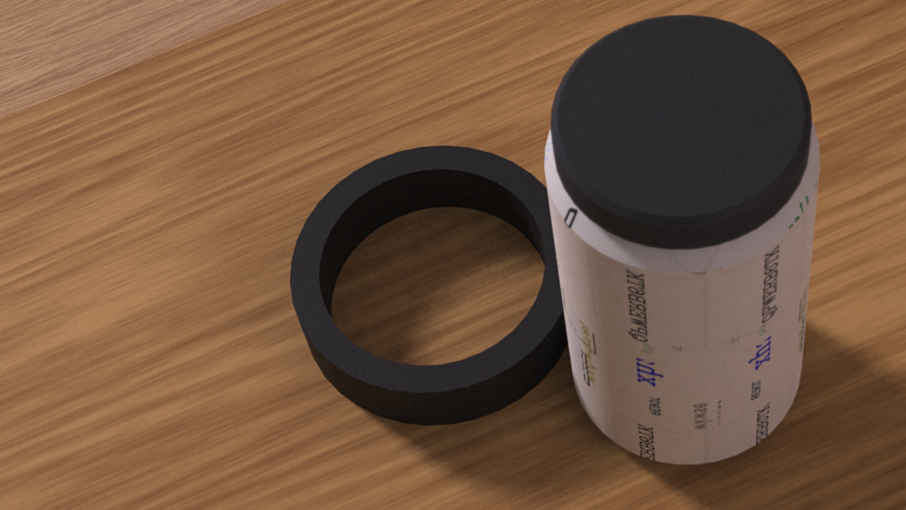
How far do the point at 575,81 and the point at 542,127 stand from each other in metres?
0.17

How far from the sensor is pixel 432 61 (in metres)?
0.69

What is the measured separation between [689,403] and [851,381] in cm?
7.9

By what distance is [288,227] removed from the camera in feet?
2.16

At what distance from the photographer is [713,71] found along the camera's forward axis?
492mm

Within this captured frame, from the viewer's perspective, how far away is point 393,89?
68.4 cm

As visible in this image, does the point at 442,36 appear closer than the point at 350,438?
No

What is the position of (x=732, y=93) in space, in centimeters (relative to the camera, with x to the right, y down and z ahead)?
(7.4, -4.3, 48.8)

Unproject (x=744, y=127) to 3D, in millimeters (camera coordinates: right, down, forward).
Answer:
(76, -33, 482)

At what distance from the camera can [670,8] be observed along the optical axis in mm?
689

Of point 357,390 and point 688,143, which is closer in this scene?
point 688,143

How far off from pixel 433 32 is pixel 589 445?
182 mm

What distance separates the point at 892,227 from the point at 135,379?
264mm

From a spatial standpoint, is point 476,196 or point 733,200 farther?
point 476,196

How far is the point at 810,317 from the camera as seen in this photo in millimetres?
615

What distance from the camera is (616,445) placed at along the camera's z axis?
59.9cm

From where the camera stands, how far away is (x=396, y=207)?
2.130 feet
